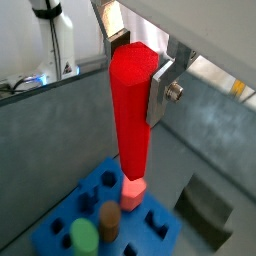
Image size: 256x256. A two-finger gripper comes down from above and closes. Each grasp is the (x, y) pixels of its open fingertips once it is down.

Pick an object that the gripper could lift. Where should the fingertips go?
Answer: [[93, 220], [123, 227]]

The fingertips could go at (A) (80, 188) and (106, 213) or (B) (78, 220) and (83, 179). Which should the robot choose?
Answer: B

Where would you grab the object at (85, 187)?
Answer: [[71, 196], [104, 194]]

